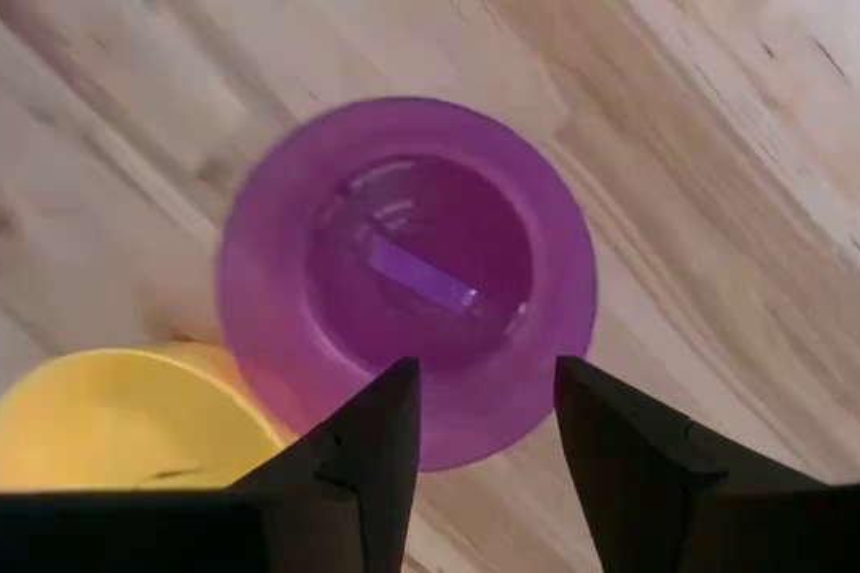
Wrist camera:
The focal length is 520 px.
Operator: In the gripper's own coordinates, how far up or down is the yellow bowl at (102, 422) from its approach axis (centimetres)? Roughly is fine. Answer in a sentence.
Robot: The gripper's vertical error to the yellow bowl at (102, 422), expressed in its own frame, is 7 centimetres down.
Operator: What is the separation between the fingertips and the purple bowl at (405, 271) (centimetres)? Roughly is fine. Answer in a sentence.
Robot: The gap between the jaw tips and the purple bowl at (405, 271) is about 10 centimetres.
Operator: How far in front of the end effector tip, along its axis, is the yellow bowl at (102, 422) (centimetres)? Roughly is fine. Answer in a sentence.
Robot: The remaining forward travel before the fingers are even with the yellow bowl at (102, 422) is 8 centimetres.
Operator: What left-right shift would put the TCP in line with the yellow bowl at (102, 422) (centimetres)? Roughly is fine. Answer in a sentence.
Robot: Relative to the jaws, the side-to-side position of the yellow bowl at (102, 422) is 16 centimetres left.
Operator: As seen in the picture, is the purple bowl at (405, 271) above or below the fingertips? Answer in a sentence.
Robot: The purple bowl at (405, 271) appears above the fingertips in the picture.
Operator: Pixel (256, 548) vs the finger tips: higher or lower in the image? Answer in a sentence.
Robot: In the image, pixel (256, 548) appears lower than the finger tips.
